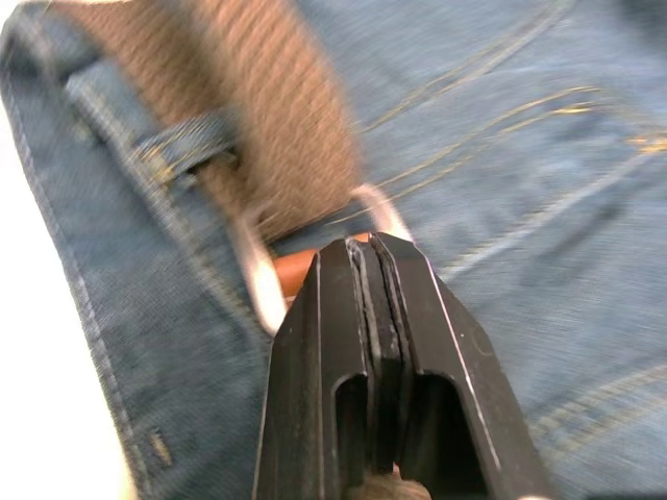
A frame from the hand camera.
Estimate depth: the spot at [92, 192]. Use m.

0.128 m from the camera.

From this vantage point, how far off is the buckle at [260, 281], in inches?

Looks like 3.9 in.

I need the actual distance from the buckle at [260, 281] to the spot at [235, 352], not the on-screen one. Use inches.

0.8 in or so.

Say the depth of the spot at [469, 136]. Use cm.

It's about 15.1 cm away.

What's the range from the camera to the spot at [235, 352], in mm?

102 mm or so.

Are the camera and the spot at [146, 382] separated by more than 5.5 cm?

yes

